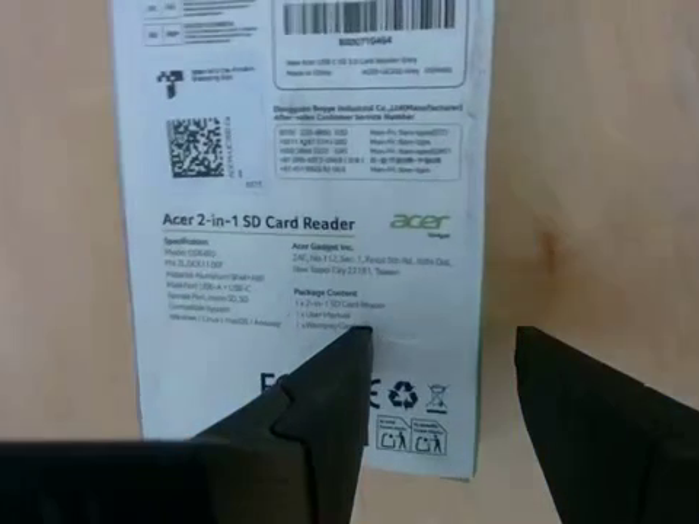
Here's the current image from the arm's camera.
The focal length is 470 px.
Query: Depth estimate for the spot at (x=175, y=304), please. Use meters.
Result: 0.117
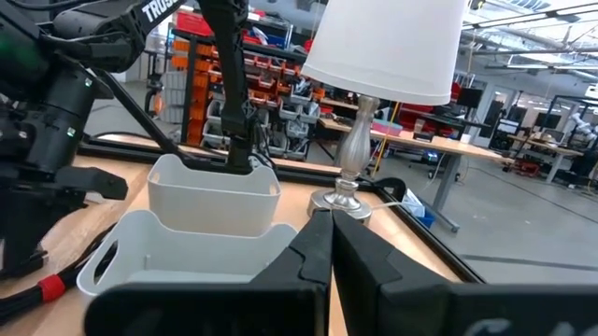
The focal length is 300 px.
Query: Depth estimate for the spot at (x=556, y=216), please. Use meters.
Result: 3.818
